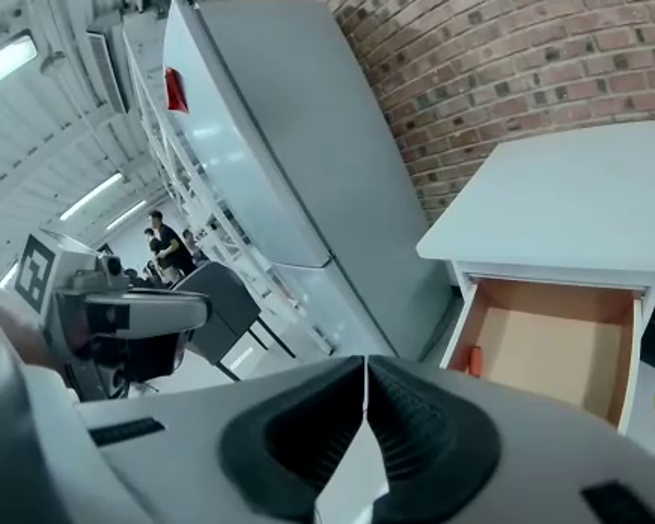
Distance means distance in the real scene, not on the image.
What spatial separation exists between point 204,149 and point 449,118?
882mm

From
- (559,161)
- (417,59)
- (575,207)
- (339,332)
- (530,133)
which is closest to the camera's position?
(575,207)

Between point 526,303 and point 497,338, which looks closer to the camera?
point 526,303

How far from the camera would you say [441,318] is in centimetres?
105.2

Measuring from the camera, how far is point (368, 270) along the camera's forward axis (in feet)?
2.415

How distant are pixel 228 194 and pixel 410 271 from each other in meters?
0.779

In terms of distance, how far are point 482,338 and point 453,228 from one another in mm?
253

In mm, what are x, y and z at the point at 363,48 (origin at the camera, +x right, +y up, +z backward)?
(109, 828, -652)

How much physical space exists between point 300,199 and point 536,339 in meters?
0.627

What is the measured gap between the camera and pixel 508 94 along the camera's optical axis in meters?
0.430

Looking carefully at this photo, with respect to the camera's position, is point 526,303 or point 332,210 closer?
point 526,303

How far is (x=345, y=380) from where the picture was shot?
0.311 ft

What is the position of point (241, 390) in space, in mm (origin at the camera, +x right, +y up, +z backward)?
(-31, -45, -74)

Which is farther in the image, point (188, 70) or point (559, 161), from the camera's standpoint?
point (188, 70)

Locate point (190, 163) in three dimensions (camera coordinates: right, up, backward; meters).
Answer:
(-0.602, 0.406, -0.866)

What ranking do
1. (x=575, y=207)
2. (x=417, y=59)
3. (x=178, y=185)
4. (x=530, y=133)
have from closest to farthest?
(x=575, y=207)
(x=530, y=133)
(x=417, y=59)
(x=178, y=185)

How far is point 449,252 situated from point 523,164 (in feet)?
1.152

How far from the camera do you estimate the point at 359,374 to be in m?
0.102

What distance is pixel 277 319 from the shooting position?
1.869 metres

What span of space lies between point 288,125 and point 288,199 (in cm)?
20.2

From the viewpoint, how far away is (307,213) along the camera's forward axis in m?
0.600

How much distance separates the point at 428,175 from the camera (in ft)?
2.757

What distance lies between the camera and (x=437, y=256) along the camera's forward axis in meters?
0.312
